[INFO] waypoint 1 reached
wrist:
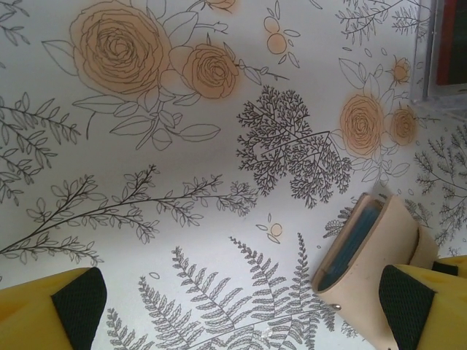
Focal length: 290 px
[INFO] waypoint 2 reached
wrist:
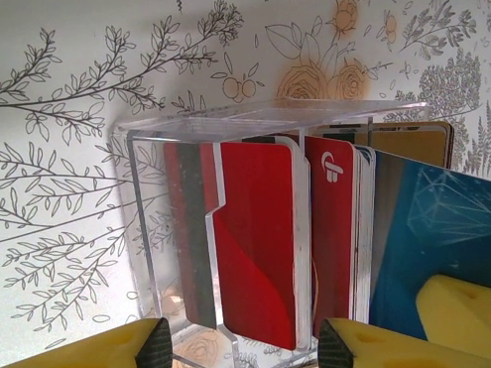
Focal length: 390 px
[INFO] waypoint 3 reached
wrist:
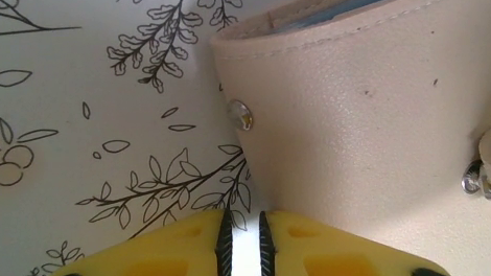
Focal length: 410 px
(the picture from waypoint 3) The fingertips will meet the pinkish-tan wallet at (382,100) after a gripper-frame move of 27 millimetres to the right, 32 millimetres up and 2 millimetres forward.
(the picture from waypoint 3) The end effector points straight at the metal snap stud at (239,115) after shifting 2 millimetres to the left and 29 millimetres up.
